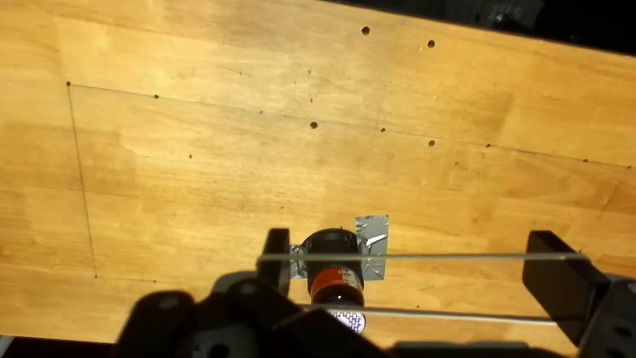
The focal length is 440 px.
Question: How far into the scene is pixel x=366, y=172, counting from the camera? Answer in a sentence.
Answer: Pixel x=366, y=172 appears at a camera distance of 607 mm.

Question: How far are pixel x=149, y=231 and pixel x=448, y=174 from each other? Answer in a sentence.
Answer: In the real scene, pixel x=149, y=231 and pixel x=448, y=174 are separated by 435 mm, point to point.

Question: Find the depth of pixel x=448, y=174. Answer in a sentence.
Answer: The distance from the camera to pixel x=448, y=174 is 610 mm.

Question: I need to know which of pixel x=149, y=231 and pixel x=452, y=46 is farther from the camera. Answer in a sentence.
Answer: Of pixel x=149, y=231 and pixel x=452, y=46, the more distant from the viewpoint is pixel x=149, y=231.

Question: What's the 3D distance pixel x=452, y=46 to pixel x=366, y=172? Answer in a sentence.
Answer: Pixel x=366, y=172 lies at a distance from pixel x=452, y=46 of about 194 mm.

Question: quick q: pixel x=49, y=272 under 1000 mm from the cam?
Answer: yes

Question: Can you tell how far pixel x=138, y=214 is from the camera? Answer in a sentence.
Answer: Along the camera's viewing axis, pixel x=138, y=214 is 636 mm out.

